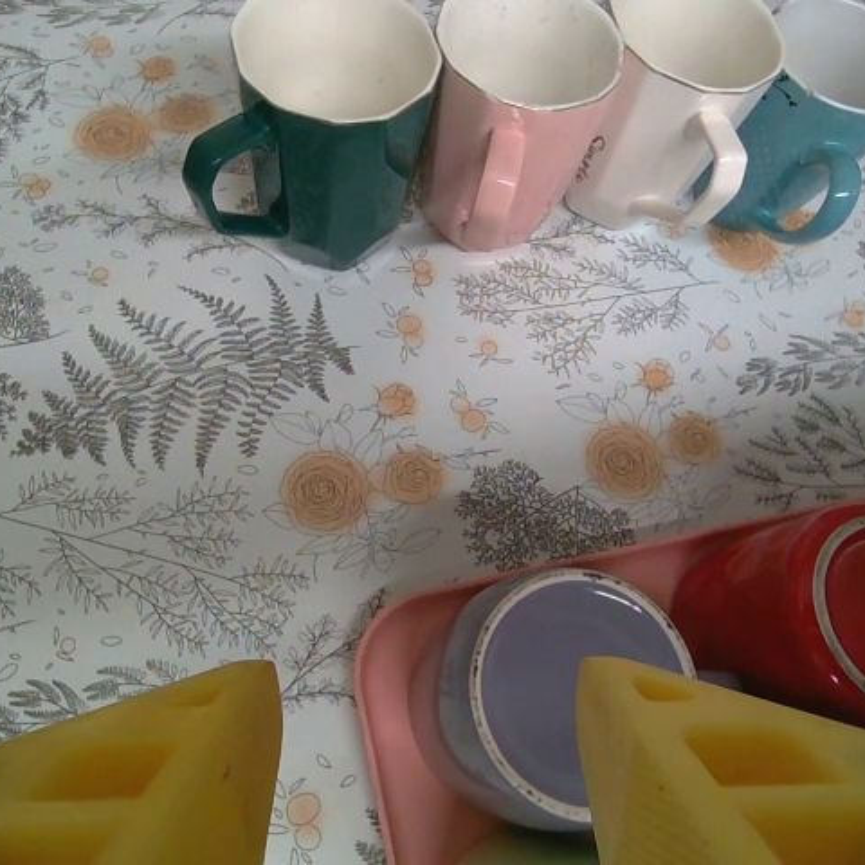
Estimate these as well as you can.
The lateral and vertical move bringing the gripper in line with the white mug is 13.7 cm right and 8.8 cm up.
The left/right gap between the gripper fingers and the teal handle at column 249, row 130 measures 6.7 cm left.
The white mug lies at roughly 34.2 cm from the camera.
